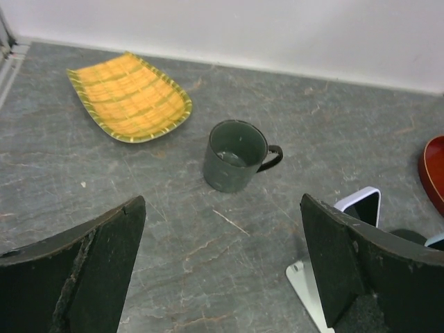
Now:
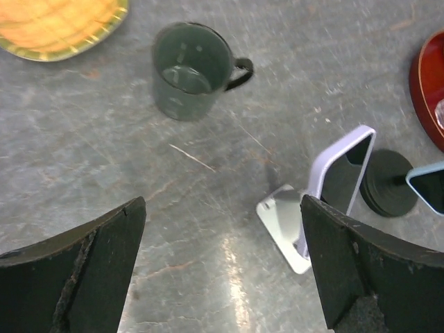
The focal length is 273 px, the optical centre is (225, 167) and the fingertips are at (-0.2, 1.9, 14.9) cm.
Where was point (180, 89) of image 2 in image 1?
[227, 162]
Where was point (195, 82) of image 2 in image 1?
[235, 162]
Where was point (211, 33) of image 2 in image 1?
[251, 128]
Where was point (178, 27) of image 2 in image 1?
[229, 122]
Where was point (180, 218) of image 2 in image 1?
[217, 273]
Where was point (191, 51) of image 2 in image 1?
[235, 141]
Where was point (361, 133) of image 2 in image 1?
[367, 191]
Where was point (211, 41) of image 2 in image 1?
[250, 134]
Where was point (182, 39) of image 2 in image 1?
[229, 131]
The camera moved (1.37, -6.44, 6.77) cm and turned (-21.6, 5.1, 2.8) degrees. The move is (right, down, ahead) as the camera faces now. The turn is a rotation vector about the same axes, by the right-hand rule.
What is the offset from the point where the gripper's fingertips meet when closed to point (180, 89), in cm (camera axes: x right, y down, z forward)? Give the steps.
Same point in image 1: (227, 162)
Lens distortion: small
Without the rotation = (227, 162) rotated by (21.6, -5.1, -2.8) degrees = (199, 53)
Disparity in y = 53 - 89 = -36 px
Pixels from centre = 53 - 167 = -114 px
Depth = (focal length · move down - pixels from centre · move ahead) / disparity = (273 · (-6.44) - (-114) · 6.77) / (-36) = (-1758.12 - (-771.78)) / (-36) = -986.34 / (-36) = 27.4 cm
Right of the camera = (x - centre x) · depth / focal length = (180 - 225) · 27.4 / 273 = -4.5 cm
Down from the camera = (y - centre y) · depth / focal length = (89 - 167) · 27.4 / 273 = -7.8 cm
From the fingertips = (right, down, depth) - fingertips = (-4.5, -7.8, 27.4) - (-0.2, 1.9, 14.9) = (-4.3, -9.7, 12.5) cm
Between the fingers? no
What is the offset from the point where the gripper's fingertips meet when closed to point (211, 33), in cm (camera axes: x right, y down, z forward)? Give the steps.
Same point in image 1: (251, 128)
Lens distortion: small
Without the rotation = (251, 128) rotated by (21.6, -5.1, -2.8) degrees = (223, 11)
Disparity in y = 11 - 33 = -22 px
Pixels from centre = 11 - 167 = -156 px
Depth = (focal length · move down - pixels from centre · move ahead) / disparity = (273 · (-6.44) - (-156) · 6.77) / (-22) = (-1758.12 - (-1056.12)) / (-22) = -702 / (-22) = 31.9 cm
Right of the camera ≈ -1.7 cm
Down from the camera ≈ -15.8 cm
From the fingertips = (right, down, depth) - fingertips = (-1.7, -15.8, 31.9) - (-0.2, 1.9, 14.9) = (-1.5, -17.7, 17.0) cm
Between the fingers? no
